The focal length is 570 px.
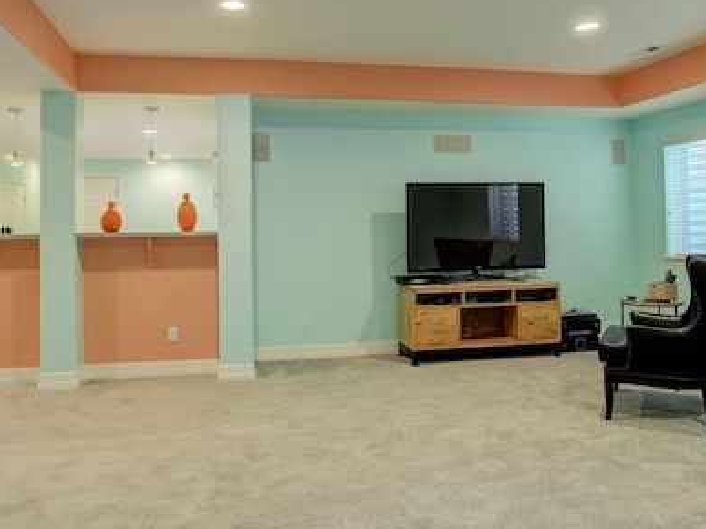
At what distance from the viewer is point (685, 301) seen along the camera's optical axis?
5.06 meters

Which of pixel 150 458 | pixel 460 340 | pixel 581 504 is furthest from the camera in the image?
pixel 460 340

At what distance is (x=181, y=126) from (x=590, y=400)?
4847mm

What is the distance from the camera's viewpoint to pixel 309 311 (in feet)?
17.7

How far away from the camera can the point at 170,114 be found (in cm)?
550

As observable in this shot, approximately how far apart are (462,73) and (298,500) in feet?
12.6

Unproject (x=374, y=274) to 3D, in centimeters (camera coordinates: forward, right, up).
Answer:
(551, 21, -9)

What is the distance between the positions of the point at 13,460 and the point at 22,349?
76.1 inches

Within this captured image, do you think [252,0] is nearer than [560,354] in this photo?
Yes

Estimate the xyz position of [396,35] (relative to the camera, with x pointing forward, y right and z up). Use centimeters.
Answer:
(410, 32, 167)

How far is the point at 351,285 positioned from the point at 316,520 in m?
3.18

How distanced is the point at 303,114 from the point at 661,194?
3604mm

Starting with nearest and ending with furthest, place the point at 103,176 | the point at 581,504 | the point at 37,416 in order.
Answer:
1. the point at 581,504
2. the point at 37,416
3. the point at 103,176

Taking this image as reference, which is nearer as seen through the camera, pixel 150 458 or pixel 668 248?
pixel 150 458

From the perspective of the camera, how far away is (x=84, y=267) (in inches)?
186

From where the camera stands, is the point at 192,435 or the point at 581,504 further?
the point at 192,435

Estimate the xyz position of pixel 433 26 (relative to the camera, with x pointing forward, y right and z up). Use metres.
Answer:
(3.93, 0.56, 1.67)

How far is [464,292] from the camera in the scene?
5.13 m

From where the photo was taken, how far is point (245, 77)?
15.1ft

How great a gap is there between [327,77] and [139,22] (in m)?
1.57

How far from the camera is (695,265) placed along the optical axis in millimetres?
3286

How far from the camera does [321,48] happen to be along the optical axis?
14.2ft

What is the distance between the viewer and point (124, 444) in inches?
129
